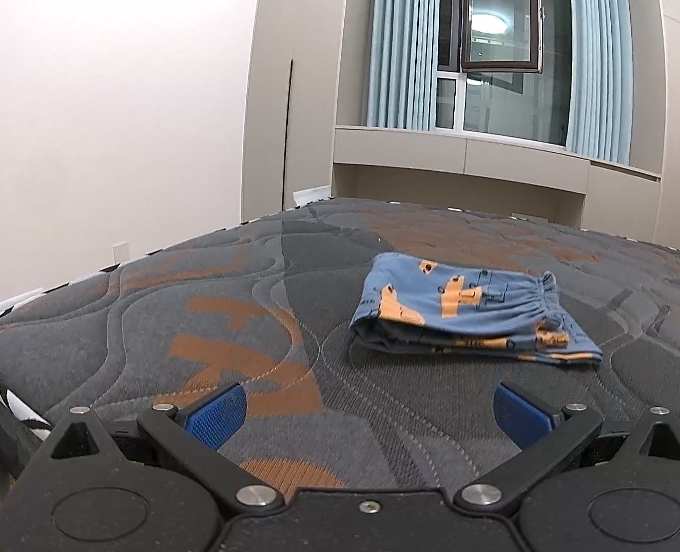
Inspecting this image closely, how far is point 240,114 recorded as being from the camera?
6.442 feet

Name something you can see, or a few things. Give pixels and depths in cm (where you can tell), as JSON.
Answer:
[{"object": "mattress", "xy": [243, 298], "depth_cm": 41.9}, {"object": "window", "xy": [499, 36]}, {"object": "pants", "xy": [468, 316], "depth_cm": 32.5}]

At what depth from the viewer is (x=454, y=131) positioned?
7.709ft

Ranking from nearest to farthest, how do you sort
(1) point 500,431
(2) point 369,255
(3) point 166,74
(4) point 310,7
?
1. (1) point 500,431
2. (2) point 369,255
3. (3) point 166,74
4. (4) point 310,7

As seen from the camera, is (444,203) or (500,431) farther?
(444,203)

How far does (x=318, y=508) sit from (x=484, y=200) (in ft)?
7.47

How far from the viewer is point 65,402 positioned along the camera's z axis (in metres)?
0.21

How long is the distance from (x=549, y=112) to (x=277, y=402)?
2.88 m

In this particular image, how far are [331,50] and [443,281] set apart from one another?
1.87 meters

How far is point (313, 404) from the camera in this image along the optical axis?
237mm

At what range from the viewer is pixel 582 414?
0.08 m

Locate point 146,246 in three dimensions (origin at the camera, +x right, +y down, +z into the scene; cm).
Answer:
(-83.6, -13.3, 149.8)

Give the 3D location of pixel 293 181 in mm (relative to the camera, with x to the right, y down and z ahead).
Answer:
(-260, -519, 2056)

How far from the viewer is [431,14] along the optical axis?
198.4cm

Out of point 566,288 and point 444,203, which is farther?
point 444,203

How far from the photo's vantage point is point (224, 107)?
1.82m

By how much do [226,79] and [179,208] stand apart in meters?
0.74

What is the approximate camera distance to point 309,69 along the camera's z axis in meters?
1.87
